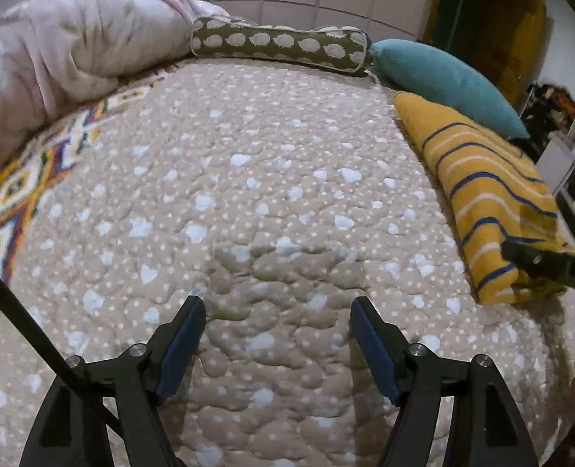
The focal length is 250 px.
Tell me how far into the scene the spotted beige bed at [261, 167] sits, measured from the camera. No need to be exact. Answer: Estimated at 0.20 m.
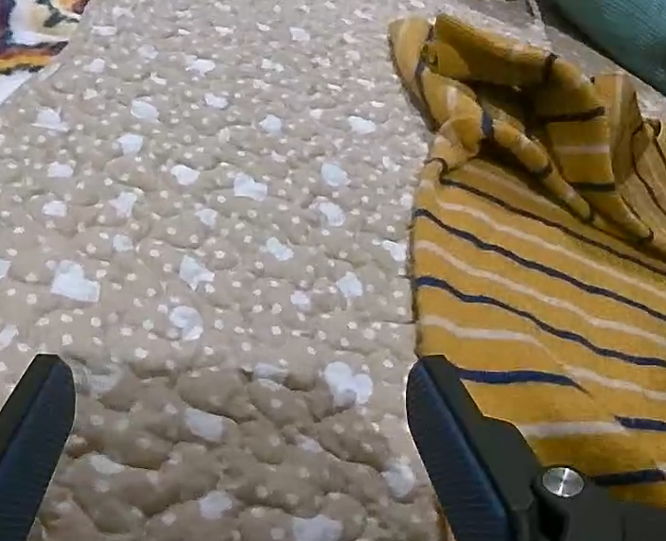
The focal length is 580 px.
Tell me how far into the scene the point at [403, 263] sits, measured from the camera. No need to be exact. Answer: Estimated at 0.25 m.
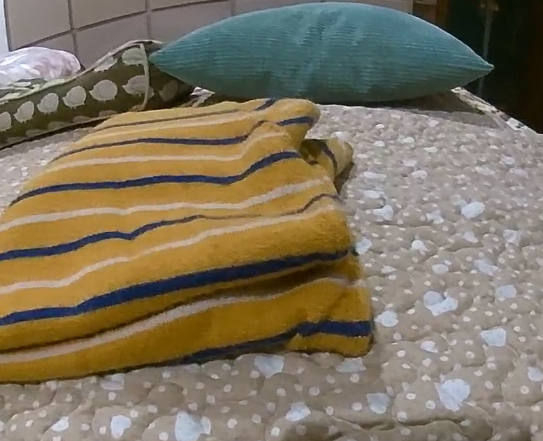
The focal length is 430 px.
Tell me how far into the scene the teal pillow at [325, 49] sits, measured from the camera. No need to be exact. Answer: Estimated at 0.52 m.
